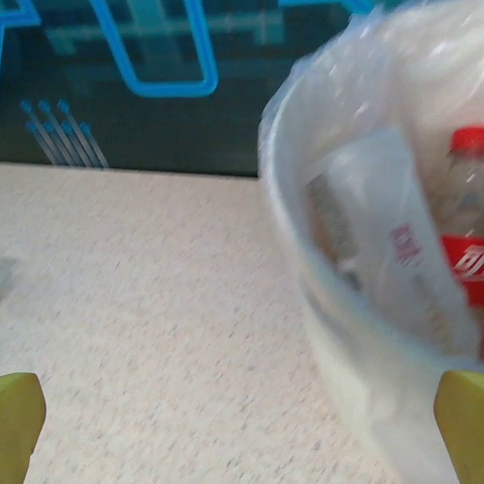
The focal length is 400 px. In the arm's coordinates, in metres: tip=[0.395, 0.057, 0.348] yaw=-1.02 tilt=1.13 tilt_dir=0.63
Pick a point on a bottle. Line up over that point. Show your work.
Bottle: pixel (465, 209)
Where the gripper would land: below the picture
Error right in the picture: about 0.145 m
Error up in the picture: about 0.164 m
Picture right, in the arm's axes = (cos(yaw), sin(yaw)) = (cos(-1.02), sin(-1.02)) = (0.523, -0.852)
Picture up, in the arm's axes = (-sin(yaw), cos(yaw)) = (0.852, 0.523)
Move = error right * picture right + error up * picture up = 0.145 * (0.523, -0.852) + 0.164 * (0.852, 0.523) = (0.216, -0.038) m
New position = tip + move = (0.395, 0.057) + (0.216, -0.038) = (0.611, 0.019) m
Length of the move = sqrt(0.216^2 + (-0.038)^2) = 0.219 m
Lined up before the move (within 0.02 m)? 0.219 >= 0.02, so no
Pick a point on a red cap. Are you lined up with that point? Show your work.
Red cap: pixel (476, 140)
Where the gripper would land: below the picture
Error right in the picture: about 0.159 m
Error up in the picture: about 0.204 m
Picture right, in the arm's axes = (cos(yaw), sin(yaw)) = (cos(-1.02), sin(-1.02)) = (0.523, -0.852)
Picture up, in the arm's axes = (-sin(yaw), cos(yaw)) = (0.852, 0.523)
Move = error right * picture right + error up * picture up = 0.159 * (0.523, -0.852) + 0.204 * (0.852, 0.523) = (0.257, -0.029) m
New position = tip + move = (0.395, 0.057) + (0.257, -0.029) = (0.652, 0.028) m
Length of the move = sqrt(0.257^2 + (-0.029)^2) = 0.259 m
Lined up (within 0.02 m)? 0.259 >= 0.02, so no
